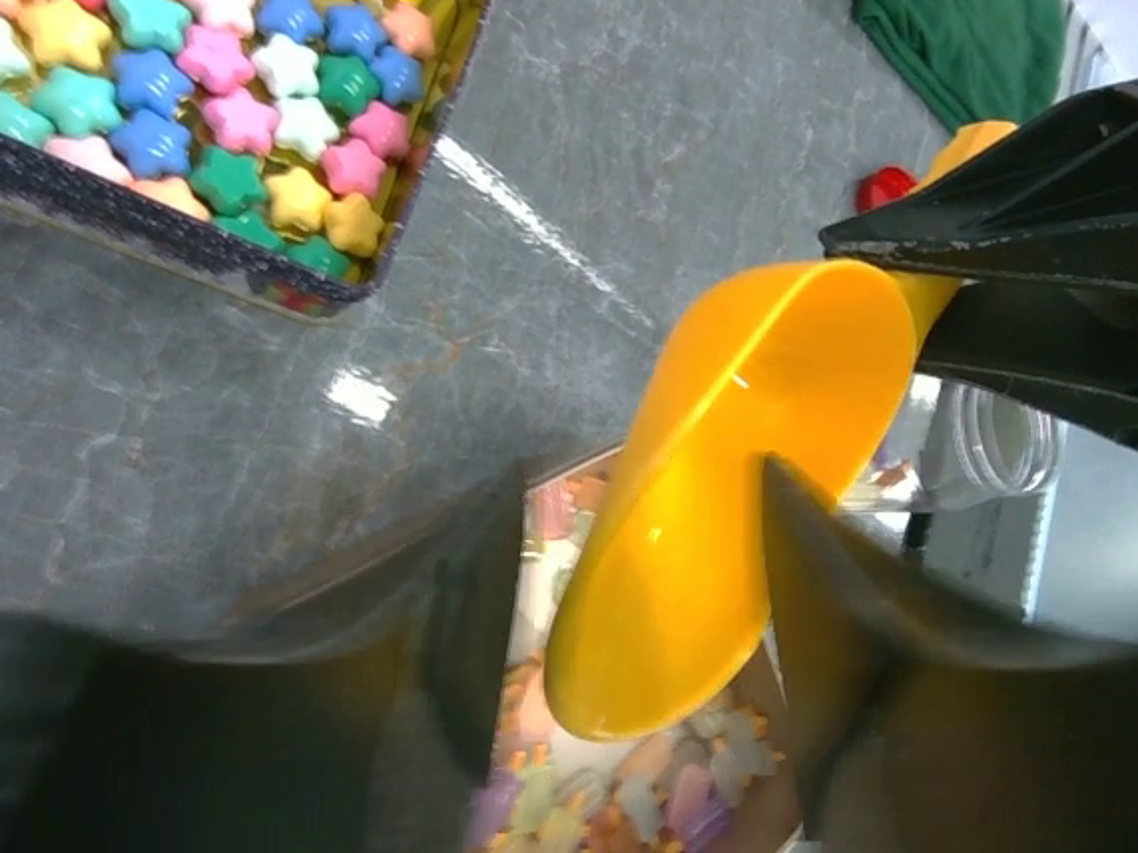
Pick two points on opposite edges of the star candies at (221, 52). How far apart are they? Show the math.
Real span ≈ 2.2 cm
Edges: (197, 81), (236, 35)
Apparent span = √((236 - 197)² + (81 - 35)²) = 60 px
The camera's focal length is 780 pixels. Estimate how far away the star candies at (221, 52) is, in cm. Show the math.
Distance = focal length · real span / apparent span = 780 · 2.2 / 60 = 28.6 cm
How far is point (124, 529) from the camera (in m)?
0.250
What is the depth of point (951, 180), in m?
0.194
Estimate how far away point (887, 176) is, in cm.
51.5
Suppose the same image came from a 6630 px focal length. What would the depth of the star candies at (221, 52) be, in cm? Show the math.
Distance = focal length · real span / apparent span = 6630 · 2.2 / 60 = 243.1 cm
